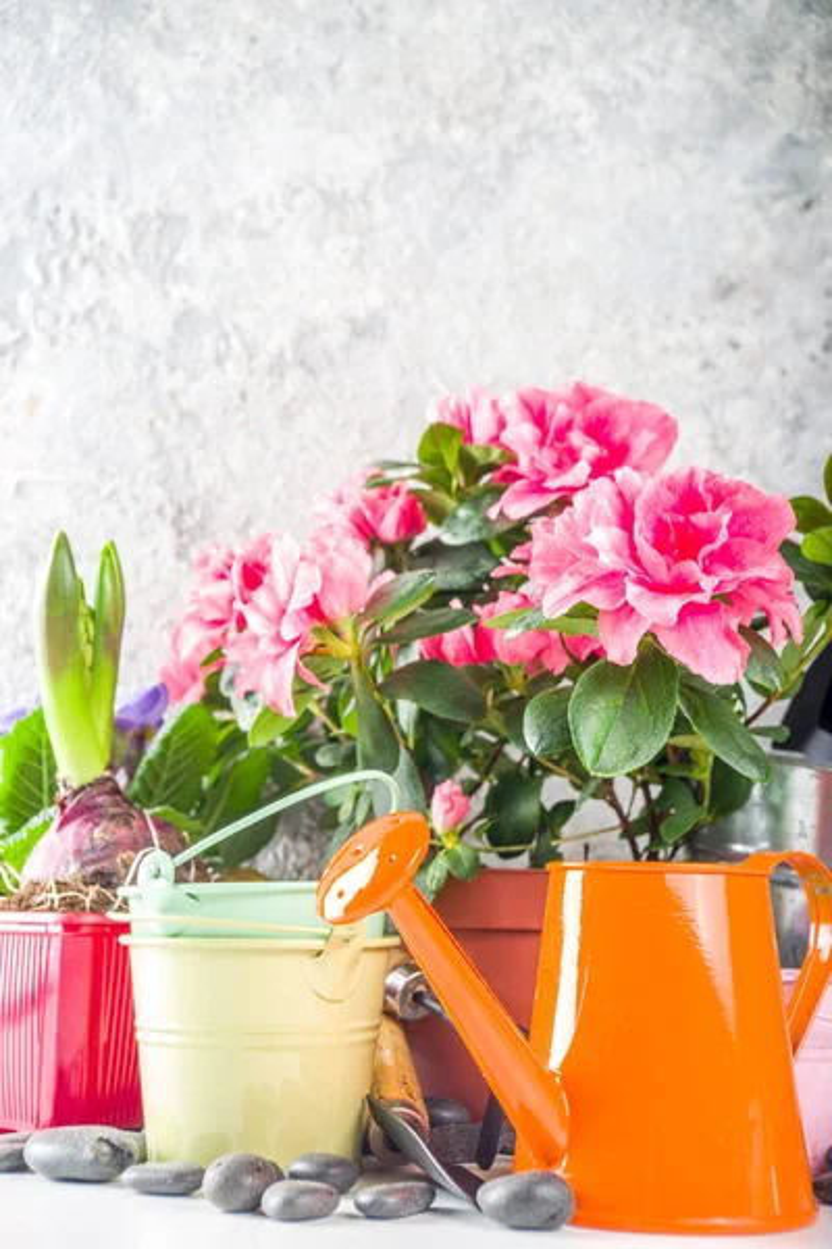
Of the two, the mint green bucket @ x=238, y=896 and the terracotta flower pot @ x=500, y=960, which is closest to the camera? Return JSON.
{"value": "mint green bucket"}
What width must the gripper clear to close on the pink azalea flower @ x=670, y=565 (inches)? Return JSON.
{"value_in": 3.1}
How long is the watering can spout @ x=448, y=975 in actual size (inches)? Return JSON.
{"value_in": 4.0}
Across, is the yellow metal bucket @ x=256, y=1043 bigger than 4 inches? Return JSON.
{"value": false}
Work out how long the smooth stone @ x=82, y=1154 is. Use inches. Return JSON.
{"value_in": 1.3}
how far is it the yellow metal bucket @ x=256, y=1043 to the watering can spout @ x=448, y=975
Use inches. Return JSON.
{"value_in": 2.5}
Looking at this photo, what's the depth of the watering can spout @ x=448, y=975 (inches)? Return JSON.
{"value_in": 22.8}
